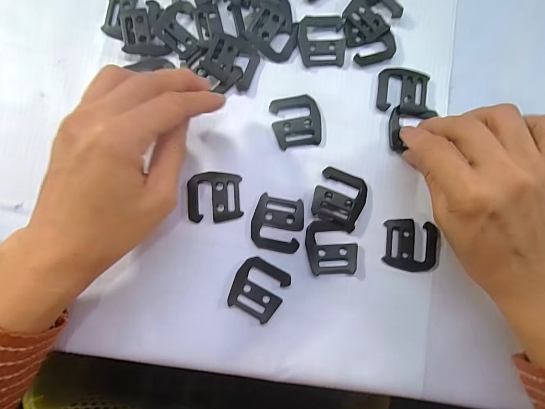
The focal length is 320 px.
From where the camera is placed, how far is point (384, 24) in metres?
0.25

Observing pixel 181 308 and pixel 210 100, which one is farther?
pixel 181 308

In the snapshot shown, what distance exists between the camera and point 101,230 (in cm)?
16.0

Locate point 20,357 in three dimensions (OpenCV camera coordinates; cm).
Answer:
(-13.4, 8.2, 17.2)

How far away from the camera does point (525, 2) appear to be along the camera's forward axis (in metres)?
0.27

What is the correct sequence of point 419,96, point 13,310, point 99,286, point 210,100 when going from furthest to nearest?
point 419,96 > point 99,286 > point 210,100 > point 13,310

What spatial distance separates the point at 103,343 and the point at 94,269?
82mm

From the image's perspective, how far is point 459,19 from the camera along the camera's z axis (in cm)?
26.0

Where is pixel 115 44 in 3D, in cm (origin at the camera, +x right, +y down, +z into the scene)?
(-12.0, -12.3, 24.8)

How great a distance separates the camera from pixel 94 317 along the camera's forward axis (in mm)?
224

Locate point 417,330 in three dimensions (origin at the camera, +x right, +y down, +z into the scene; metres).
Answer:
(0.104, 0.090, 0.231)

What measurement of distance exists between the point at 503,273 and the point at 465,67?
0.16 meters

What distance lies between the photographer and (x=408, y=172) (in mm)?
245

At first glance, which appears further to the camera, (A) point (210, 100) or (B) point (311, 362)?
(B) point (311, 362)

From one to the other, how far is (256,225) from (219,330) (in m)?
0.08

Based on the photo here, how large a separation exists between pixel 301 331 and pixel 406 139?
0.16 meters

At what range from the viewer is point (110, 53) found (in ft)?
0.81

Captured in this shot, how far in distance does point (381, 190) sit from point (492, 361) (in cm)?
14.3

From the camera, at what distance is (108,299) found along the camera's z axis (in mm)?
226

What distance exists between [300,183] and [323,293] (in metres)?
0.08

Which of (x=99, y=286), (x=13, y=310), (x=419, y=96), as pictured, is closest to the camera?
(x=13, y=310)

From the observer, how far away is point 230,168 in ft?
0.78
